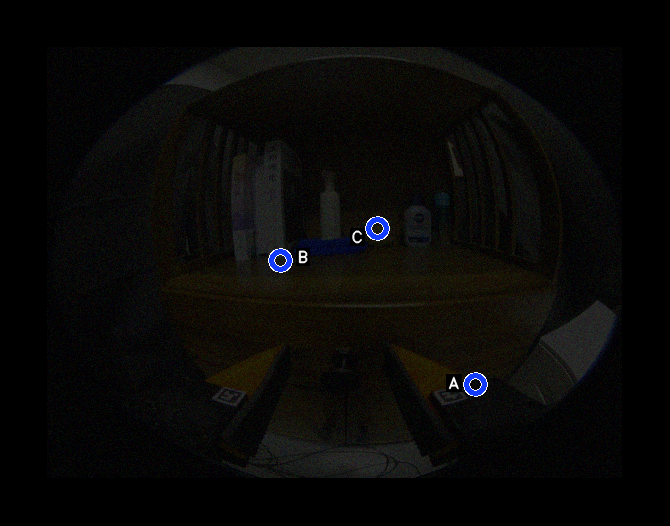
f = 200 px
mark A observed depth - 5.5 cm
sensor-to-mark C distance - 39.0 cm
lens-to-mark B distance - 32.2 cm
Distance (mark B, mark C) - 20.6 cm
